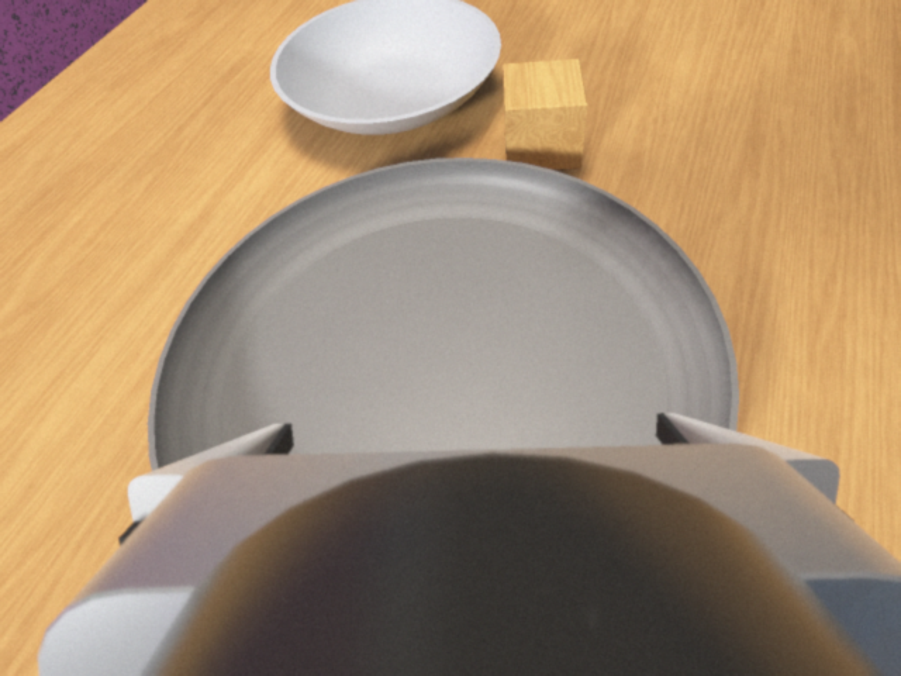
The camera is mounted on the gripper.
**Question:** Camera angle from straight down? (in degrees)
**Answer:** 35°

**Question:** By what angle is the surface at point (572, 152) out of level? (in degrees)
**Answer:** 90°

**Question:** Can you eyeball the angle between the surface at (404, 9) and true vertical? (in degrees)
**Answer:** 35°

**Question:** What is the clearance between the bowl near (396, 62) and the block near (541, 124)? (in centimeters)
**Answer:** 1.0 cm

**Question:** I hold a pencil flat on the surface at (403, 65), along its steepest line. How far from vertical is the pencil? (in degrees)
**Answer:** 89°

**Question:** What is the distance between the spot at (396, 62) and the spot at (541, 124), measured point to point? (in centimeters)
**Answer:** 12.9 cm

